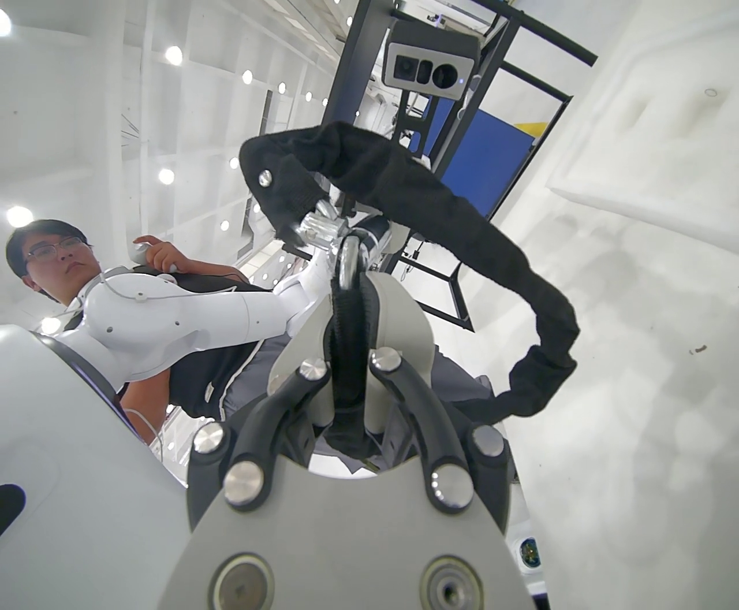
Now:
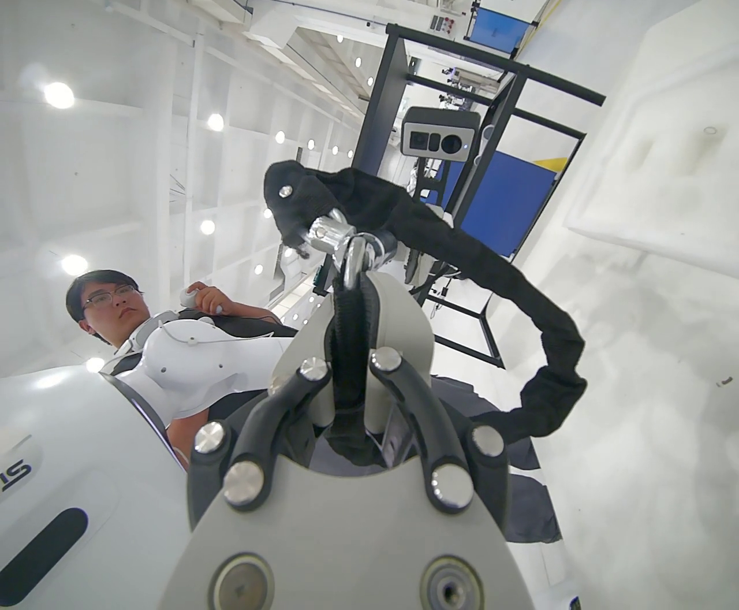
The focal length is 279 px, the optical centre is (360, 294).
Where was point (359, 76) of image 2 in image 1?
[338, 14]
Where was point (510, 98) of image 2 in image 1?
[500, 47]
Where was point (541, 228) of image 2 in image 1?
[522, 190]
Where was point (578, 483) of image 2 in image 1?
[540, 441]
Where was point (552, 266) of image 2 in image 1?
[532, 226]
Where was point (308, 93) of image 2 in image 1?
[279, 28]
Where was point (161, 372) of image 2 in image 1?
[107, 332]
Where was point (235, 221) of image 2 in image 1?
[197, 171]
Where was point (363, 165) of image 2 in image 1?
[338, 112]
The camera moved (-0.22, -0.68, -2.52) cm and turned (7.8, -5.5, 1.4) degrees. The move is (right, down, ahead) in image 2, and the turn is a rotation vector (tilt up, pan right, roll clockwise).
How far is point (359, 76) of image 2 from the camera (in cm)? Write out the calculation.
Same point in image 1: (338, 14)
Lens distortion: too large to triangulate
Depth by eye ~ 554.6 cm
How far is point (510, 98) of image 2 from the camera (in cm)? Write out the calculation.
Same point in image 1: (500, 47)
Lens distortion: too large to triangulate
Depth by eye ~ 60.8 cm
